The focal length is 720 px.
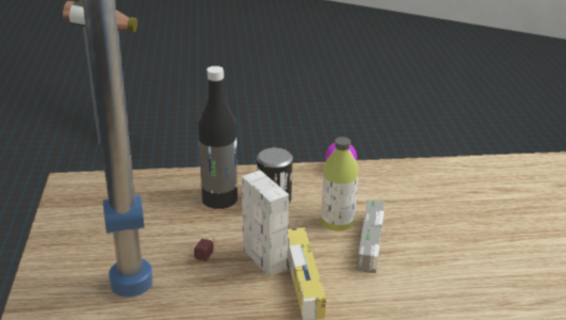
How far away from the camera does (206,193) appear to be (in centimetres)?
150.2

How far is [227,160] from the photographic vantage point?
1.457m

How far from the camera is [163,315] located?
1243 mm

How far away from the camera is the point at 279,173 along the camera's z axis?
1466 millimetres

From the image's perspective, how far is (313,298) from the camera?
1.217 metres

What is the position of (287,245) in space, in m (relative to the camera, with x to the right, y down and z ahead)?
(0.008, 0.157, 1.318)

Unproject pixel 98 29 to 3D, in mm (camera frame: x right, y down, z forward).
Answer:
(-260, -184, 1022)

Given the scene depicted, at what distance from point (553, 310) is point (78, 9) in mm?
1143

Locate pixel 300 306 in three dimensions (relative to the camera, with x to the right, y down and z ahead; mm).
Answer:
(30, 256, 1258)

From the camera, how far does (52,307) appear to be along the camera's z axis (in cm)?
125.6

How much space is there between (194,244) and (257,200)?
0.665 feet

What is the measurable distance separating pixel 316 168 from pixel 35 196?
1.421m

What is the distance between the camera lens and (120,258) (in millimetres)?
1253

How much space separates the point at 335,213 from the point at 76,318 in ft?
1.703

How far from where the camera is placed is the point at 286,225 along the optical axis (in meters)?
1.292

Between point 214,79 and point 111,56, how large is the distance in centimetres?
35.3

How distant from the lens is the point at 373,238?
1.364m
